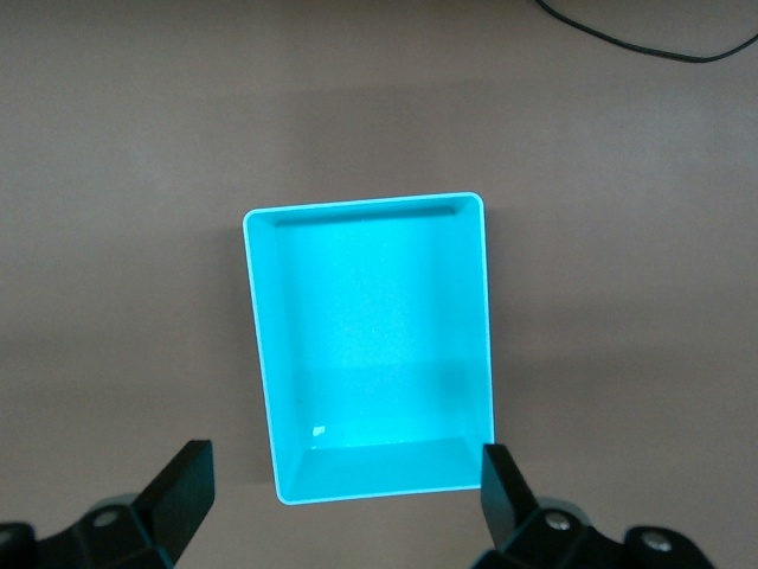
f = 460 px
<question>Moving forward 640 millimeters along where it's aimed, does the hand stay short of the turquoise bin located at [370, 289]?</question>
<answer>no</answer>
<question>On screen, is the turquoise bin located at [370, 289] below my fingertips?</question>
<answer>no</answer>
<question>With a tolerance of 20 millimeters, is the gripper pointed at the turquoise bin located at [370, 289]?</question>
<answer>yes</answer>
